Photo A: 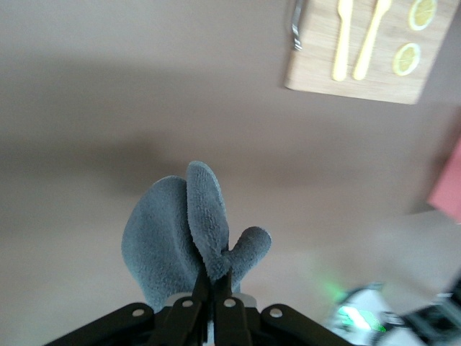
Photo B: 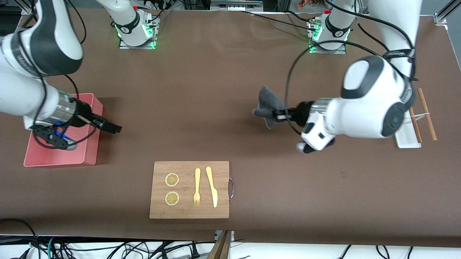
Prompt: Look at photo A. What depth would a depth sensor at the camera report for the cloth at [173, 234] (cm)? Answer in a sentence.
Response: The depth is 15.0 cm.

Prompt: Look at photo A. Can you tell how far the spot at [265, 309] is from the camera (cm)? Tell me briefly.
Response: Depth: 11.3 cm.

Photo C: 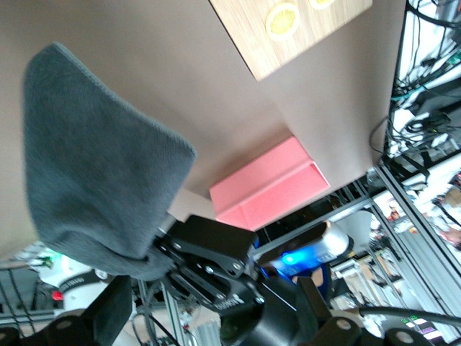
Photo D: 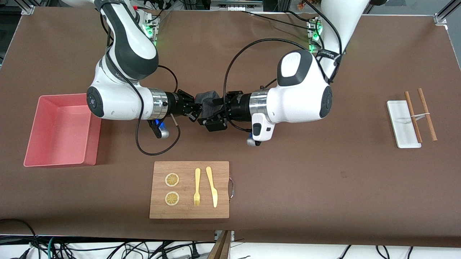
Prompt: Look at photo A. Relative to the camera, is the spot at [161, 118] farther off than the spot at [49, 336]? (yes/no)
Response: No.

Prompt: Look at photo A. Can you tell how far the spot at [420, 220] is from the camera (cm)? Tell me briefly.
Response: Somewhere near 89.2 cm.

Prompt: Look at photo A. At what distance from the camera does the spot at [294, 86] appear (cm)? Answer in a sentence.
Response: It's about 47.3 cm away.

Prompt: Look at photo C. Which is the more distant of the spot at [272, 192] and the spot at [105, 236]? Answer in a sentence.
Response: It's the spot at [272, 192].

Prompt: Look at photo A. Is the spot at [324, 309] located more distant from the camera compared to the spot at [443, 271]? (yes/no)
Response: No.

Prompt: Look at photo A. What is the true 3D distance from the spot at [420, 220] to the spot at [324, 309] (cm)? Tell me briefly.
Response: 42.3 cm or so.

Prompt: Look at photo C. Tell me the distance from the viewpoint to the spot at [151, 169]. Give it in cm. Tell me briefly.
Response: Approximately 19.3 cm.

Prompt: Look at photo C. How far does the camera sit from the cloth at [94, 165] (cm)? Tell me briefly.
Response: About 19.3 cm.

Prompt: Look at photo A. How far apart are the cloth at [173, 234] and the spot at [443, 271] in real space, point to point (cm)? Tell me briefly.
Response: Approximately 143.3 cm.

